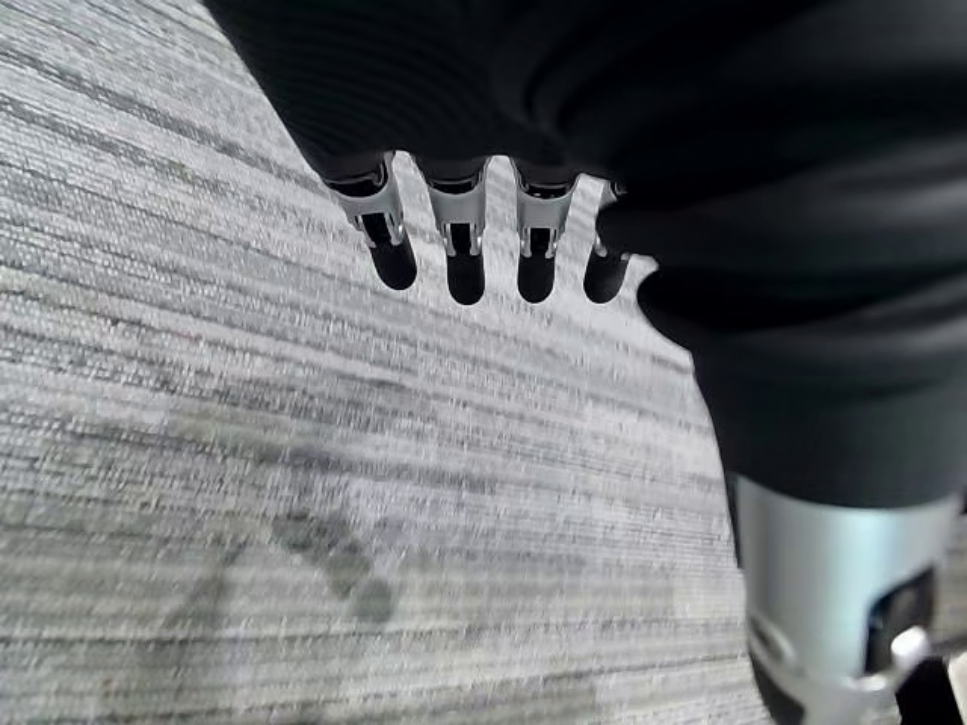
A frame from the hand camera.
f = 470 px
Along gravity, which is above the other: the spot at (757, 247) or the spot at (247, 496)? the spot at (757, 247)
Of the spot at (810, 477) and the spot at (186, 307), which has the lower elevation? the spot at (186, 307)
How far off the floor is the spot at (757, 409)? roughly 257 millimeters
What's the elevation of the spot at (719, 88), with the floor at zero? roughly 274 millimeters
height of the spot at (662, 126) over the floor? roughly 267 millimeters
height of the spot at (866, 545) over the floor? roughly 259 millimeters
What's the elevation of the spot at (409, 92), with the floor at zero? roughly 242 millimeters
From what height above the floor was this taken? roughly 282 millimeters
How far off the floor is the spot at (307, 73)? roughly 234 millimeters
